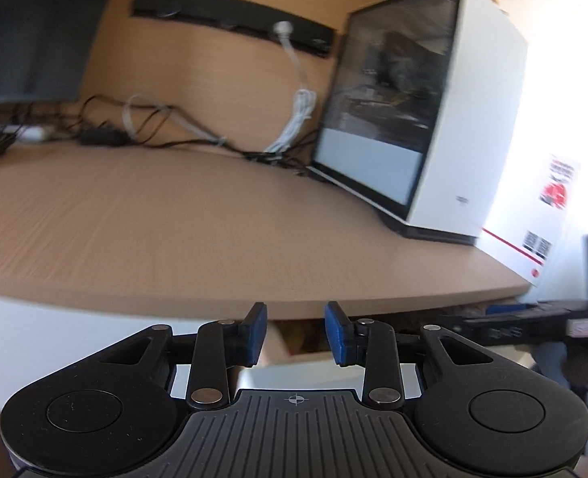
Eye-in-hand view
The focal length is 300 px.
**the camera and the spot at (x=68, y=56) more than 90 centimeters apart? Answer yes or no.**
No.

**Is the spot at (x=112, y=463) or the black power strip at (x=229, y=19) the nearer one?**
spot at (x=112, y=463)

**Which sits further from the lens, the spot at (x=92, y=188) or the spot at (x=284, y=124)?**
spot at (x=284, y=124)

